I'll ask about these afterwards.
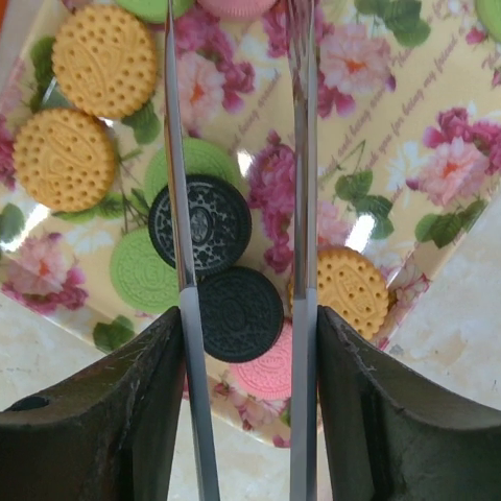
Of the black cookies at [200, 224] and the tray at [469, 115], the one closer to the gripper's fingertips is the black cookies.
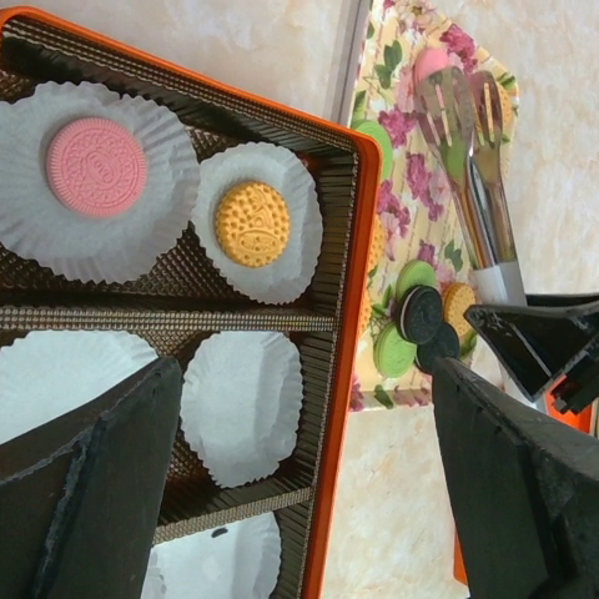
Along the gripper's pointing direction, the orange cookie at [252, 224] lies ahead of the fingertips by 5.8 inches.
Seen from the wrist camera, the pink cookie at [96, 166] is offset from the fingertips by 3.7 inches left.
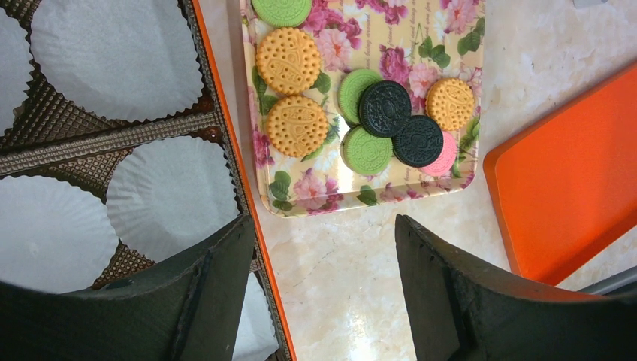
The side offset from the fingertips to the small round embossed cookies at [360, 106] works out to 1.2 inches right.
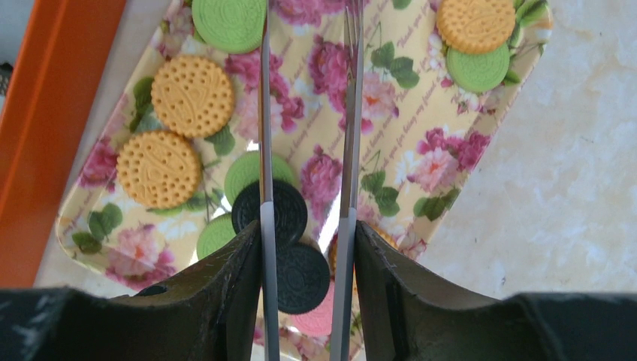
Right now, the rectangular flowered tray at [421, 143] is 4.7 inches from the gripper tips.
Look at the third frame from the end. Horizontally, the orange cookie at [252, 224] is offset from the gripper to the left.
